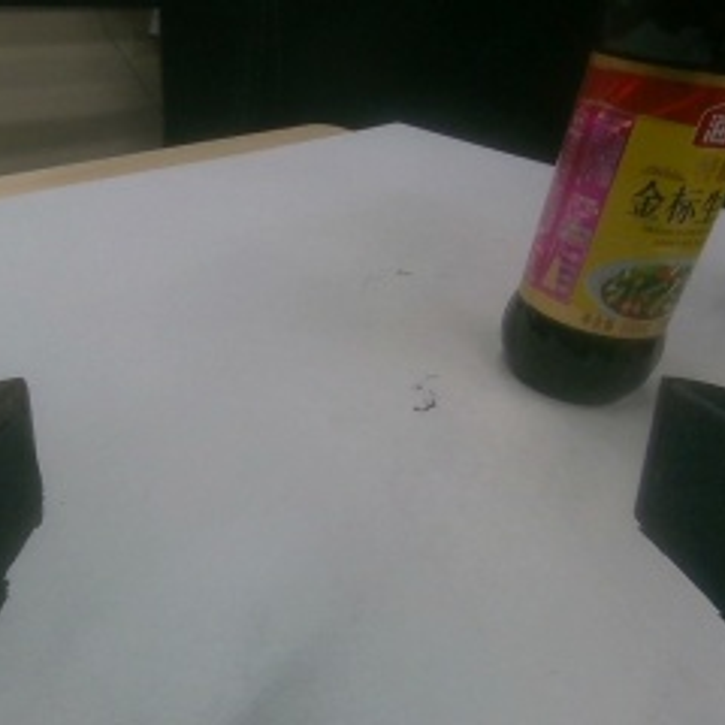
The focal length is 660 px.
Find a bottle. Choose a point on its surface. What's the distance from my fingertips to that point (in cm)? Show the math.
Where the fingertips would meet: at (327, 406), depth: about 11.4 cm
Bottle: at (638, 212), depth: about 23.6 cm
Forward = object depth - fingertip depth = 23.6 - 11.4 = 12.2 cm
Right of the fingertips: about 12.3 cm
Down from the fingertips: about -6.2 cm
Total distance = sqrt(forward^2 + right^2 + down^2) = sqrt(12.2^2 + 12.3^2 + (-6.2)^2) = 18.4 cm
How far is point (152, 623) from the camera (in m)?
0.176
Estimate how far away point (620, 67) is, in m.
0.223
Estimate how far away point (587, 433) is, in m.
0.265
